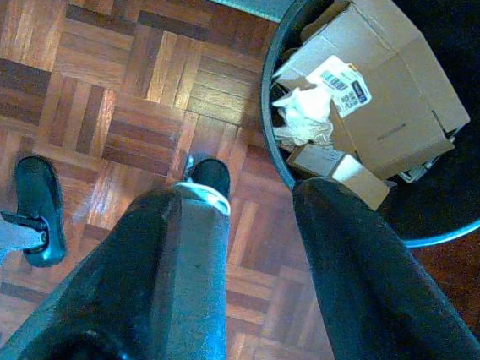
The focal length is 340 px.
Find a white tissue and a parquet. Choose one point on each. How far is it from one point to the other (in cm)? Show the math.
White tissue: at (305, 109), depth ≈ 38.5 cm
Parquet: at (111, 75), depth ≈ 58.9 cm
Gap across the image ≈ 30.7 cm
Depth gap = 58.9 − 38.5 = 20.4 cm
Distance = √(gap across the image² + depth gap²) = √(30.7² + 20.4²) = 36.9 cm
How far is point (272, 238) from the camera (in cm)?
62.3
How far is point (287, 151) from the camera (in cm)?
41.0
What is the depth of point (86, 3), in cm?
57.6
